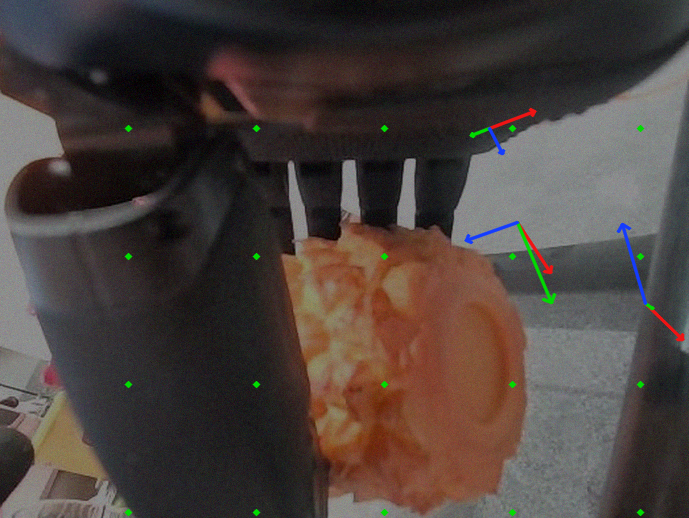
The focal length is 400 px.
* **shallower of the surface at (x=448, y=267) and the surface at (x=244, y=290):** the surface at (x=244, y=290)
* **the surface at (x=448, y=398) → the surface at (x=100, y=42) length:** 4 inches
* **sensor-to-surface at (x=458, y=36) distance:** 2 inches
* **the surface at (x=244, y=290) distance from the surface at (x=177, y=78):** 1 inch
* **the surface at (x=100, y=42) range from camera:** 2 inches
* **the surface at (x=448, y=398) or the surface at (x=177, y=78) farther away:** the surface at (x=448, y=398)
